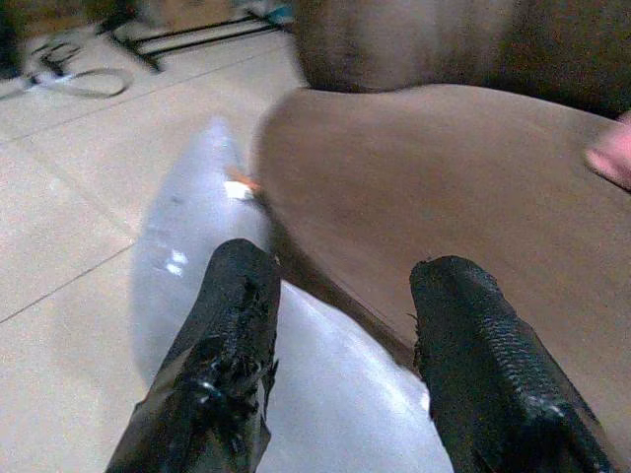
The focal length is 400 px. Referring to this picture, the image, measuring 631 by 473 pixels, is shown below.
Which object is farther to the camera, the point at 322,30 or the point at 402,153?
the point at 322,30

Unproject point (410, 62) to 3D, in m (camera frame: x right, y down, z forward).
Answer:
(0.139, -0.251, 0.589)

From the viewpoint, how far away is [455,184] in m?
0.39

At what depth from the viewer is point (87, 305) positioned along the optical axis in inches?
28.77

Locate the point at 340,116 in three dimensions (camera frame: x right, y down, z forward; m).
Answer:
(0.031, -0.145, 0.498)

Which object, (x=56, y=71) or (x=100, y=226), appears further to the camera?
(x=56, y=71)

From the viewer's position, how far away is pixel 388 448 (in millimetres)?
259

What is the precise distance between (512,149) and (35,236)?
0.90m

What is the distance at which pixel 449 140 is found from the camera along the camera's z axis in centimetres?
45.4

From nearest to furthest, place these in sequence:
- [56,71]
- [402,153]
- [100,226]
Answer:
[402,153] < [100,226] < [56,71]

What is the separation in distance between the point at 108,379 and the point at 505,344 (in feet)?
2.32

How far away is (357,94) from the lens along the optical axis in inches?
22.23

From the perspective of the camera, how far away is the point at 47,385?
623 millimetres

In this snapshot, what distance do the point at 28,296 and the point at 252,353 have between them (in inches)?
33.61

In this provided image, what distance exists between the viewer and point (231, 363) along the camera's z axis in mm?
61

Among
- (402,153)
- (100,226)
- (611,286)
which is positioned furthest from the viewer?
(100,226)

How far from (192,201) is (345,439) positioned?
28.1 cm

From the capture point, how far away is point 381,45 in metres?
0.54

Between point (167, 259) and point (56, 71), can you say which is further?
point (56, 71)

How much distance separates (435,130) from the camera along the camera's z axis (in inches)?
18.48

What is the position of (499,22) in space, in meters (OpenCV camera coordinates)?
(0.271, -0.312, 0.591)

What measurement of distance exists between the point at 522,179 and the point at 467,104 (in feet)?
0.64

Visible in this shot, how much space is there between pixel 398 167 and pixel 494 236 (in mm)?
118
